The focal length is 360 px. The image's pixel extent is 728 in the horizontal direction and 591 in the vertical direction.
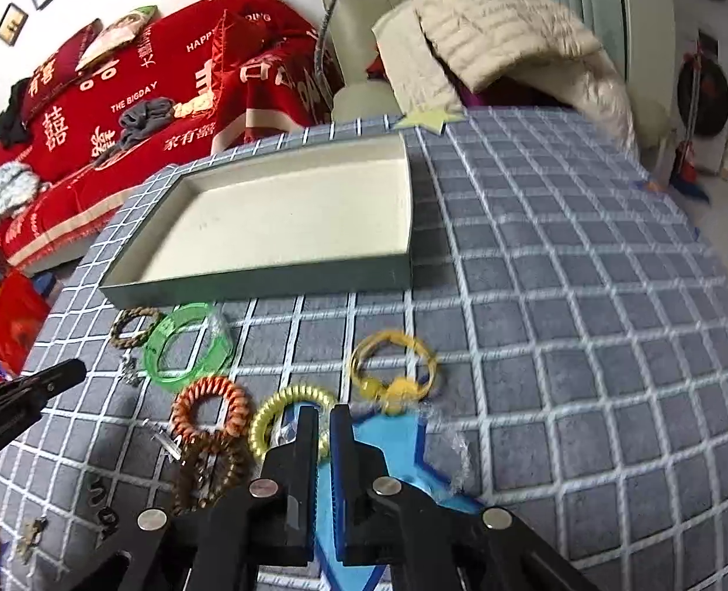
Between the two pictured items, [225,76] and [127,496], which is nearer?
[127,496]

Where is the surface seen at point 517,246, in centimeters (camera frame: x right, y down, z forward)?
(12.2, -4.0, 26.6)

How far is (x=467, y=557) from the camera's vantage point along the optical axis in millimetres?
60

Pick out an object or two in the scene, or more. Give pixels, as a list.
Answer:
- clear bead chain [450, 442]

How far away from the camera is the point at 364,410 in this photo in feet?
0.65

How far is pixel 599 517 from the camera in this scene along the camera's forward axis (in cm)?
12.8

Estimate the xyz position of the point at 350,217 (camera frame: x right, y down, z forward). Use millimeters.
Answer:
(-11, -71, 323)

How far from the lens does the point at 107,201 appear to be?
1.09 meters

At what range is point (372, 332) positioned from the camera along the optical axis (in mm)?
233

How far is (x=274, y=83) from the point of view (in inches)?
33.55

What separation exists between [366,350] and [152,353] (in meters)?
0.17

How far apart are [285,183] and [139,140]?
118.5 centimetres

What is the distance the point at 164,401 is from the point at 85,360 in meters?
0.13

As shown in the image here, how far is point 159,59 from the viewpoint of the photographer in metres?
1.23

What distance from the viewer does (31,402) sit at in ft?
0.41

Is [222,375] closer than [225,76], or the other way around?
[222,375]

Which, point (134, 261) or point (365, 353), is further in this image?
point (134, 261)

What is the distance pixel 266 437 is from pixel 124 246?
0.27m
